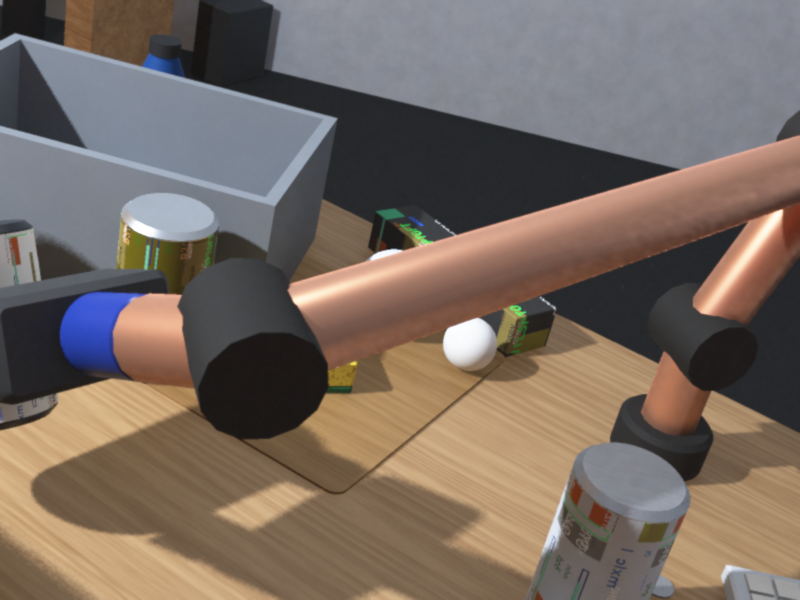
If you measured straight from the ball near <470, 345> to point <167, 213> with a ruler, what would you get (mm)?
Approximately 258 mm.
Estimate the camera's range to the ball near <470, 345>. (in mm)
Approximately 878 mm.
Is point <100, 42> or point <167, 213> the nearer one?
Point <167, 213>.
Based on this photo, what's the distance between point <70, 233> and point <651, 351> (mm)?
Approximately 2054 mm.
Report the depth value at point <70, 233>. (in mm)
Approximately 858 mm.
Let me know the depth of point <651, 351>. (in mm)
Approximately 2717 mm.
